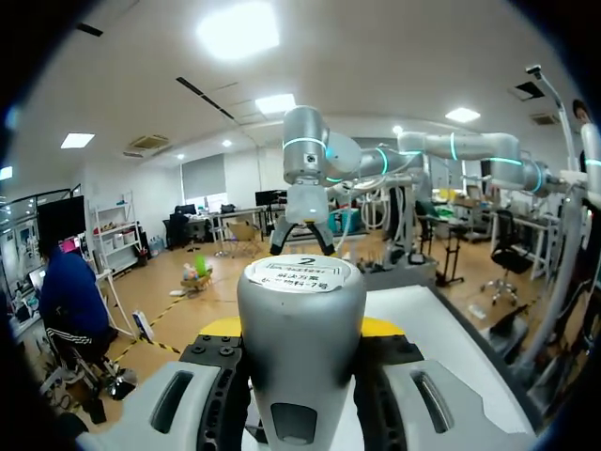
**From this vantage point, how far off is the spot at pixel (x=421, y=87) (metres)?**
About 2.0 m.

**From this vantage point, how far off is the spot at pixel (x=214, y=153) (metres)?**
About 4.7 m.

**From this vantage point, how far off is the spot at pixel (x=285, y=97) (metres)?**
About 2.5 m.

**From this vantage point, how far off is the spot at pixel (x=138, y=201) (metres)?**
About 3.6 m.

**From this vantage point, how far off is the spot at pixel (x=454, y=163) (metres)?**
About 3.7 m.

